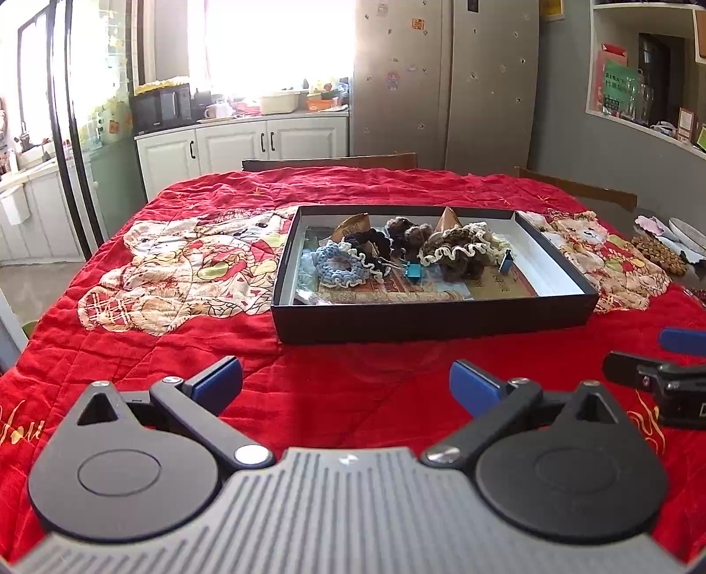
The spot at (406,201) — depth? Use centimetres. 54.8 centimetres
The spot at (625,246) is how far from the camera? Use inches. 17.2 inches
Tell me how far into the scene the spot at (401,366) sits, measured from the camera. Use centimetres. 25.6 centimetres
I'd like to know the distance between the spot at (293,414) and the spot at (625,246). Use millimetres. 605 millimetres
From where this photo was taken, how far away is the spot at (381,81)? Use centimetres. 125.8 centimetres
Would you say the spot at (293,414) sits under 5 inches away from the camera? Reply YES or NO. NO
